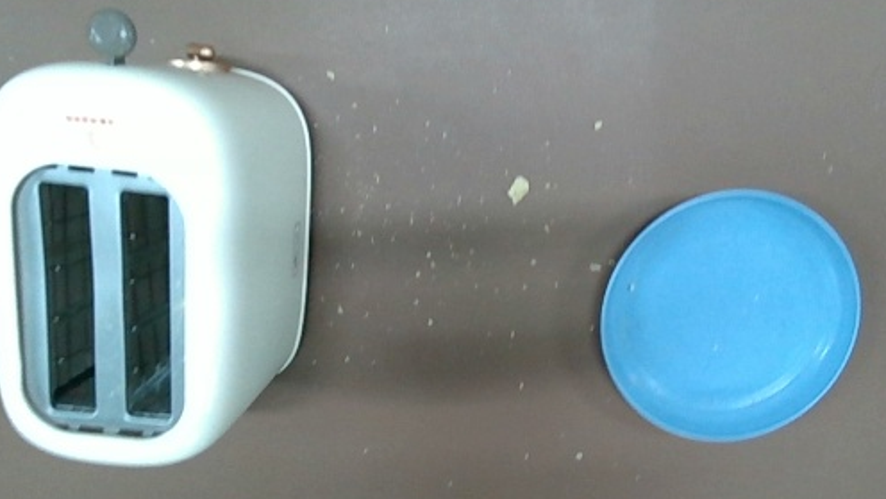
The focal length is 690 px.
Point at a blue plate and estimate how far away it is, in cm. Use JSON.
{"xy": [733, 303], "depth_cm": 53.8}
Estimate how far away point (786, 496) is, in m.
0.585
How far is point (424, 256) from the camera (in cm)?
52.9
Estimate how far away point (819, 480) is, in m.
0.582
